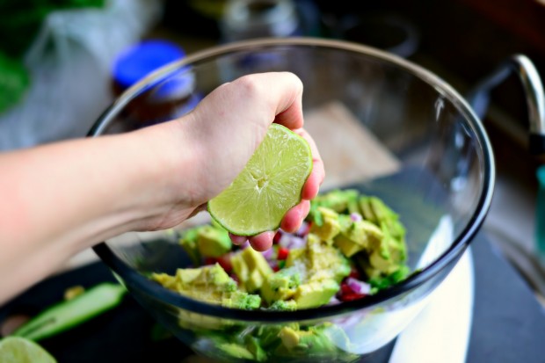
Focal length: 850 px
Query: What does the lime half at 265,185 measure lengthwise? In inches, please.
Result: approximately 2.3 inches
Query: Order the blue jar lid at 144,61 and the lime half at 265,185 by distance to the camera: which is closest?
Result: the lime half
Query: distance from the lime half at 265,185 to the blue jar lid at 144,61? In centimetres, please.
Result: approximately 41.2 centimetres
